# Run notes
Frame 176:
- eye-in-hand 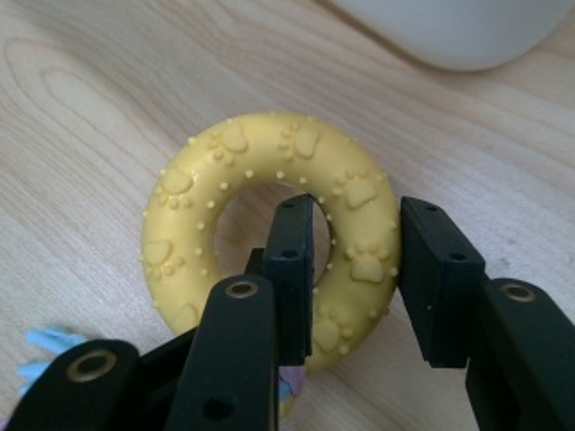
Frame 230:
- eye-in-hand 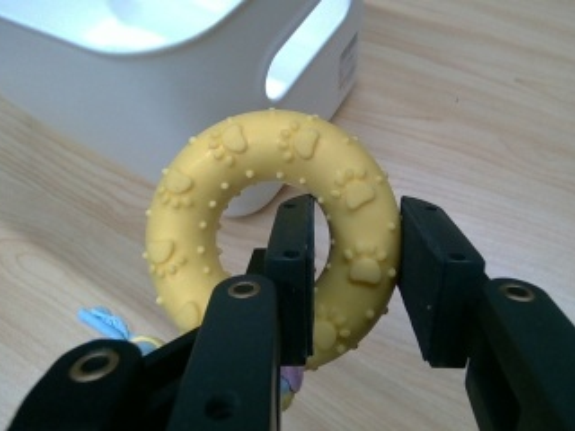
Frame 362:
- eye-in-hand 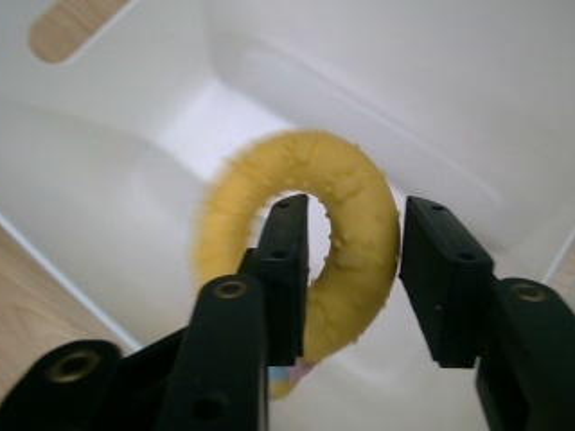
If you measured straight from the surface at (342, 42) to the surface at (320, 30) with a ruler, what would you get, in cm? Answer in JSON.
{"estimate_cm": 1.6}

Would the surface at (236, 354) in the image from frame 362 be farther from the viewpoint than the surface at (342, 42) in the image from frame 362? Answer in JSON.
{"estimate": false}

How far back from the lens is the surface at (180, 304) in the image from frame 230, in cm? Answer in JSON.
{"estimate_cm": 9.6}

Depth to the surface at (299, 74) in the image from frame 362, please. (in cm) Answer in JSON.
{"estimate_cm": 28.6}

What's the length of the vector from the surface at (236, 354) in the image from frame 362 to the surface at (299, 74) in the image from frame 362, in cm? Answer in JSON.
{"estimate_cm": 26.1}

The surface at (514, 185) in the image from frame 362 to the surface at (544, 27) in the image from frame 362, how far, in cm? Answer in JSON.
{"estimate_cm": 10.9}

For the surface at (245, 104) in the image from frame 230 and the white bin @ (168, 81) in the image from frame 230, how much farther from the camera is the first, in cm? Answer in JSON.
{"estimate_cm": 3.0}

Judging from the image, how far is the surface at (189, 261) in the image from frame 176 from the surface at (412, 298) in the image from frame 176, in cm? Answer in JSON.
{"estimate_cm": 5.3}

